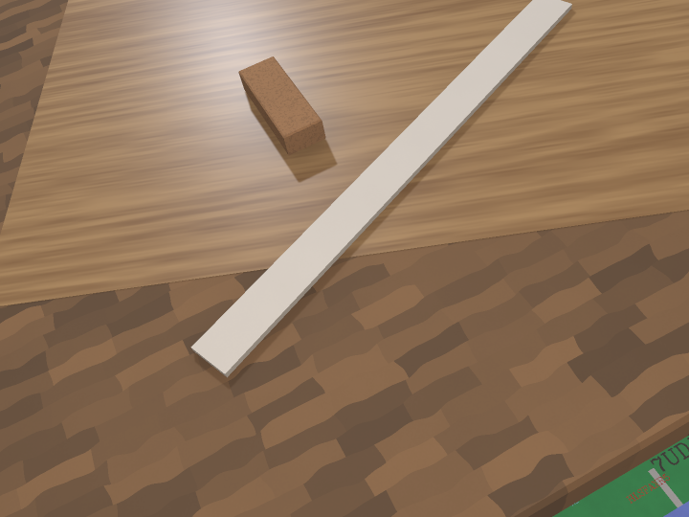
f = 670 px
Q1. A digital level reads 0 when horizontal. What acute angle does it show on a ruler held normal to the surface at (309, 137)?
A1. 0 degrees

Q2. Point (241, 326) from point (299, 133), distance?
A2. 107 mm

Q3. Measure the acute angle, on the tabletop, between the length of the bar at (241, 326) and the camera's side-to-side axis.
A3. 50 degrees

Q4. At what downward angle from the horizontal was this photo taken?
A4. 54 degrees

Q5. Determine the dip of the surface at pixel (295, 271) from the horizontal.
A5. 0 degrees

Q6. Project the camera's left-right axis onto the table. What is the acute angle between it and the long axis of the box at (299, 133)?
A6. 63 degrees

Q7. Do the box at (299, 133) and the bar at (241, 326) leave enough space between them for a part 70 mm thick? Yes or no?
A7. No

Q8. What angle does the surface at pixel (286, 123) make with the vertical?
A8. 90 degrees

